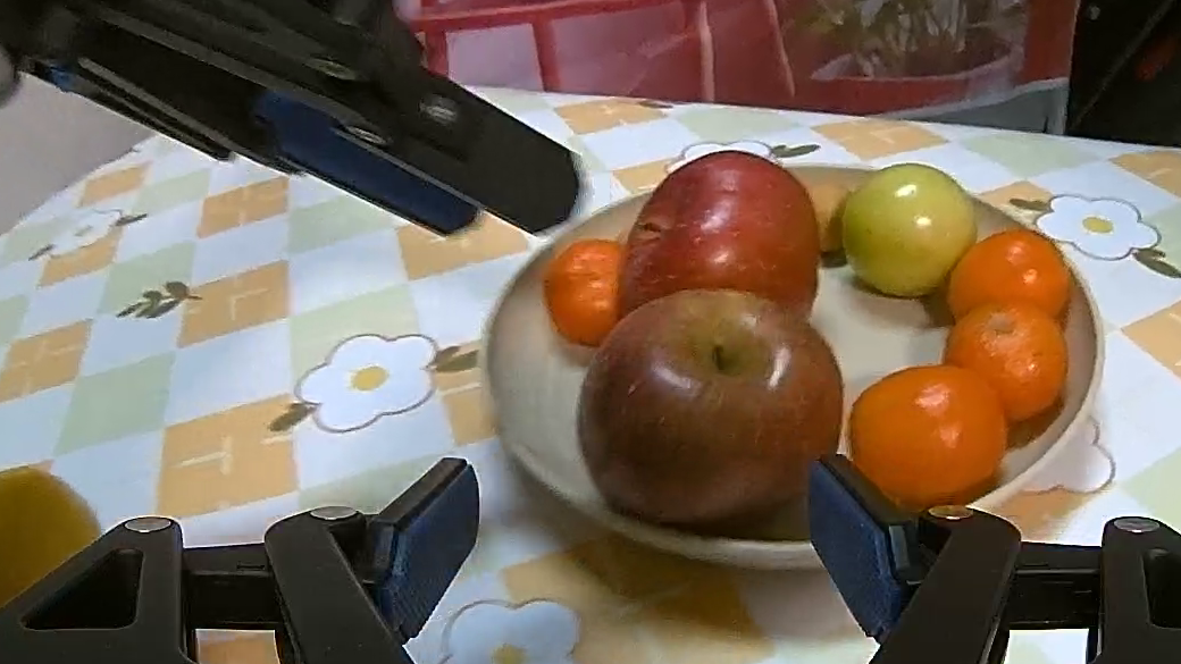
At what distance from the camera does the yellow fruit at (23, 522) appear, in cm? 18
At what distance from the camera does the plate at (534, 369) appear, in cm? 28
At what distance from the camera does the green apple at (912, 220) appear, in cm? 27
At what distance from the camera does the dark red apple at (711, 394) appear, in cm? 19
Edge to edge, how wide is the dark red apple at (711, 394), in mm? 64
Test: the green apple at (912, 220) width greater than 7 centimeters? no
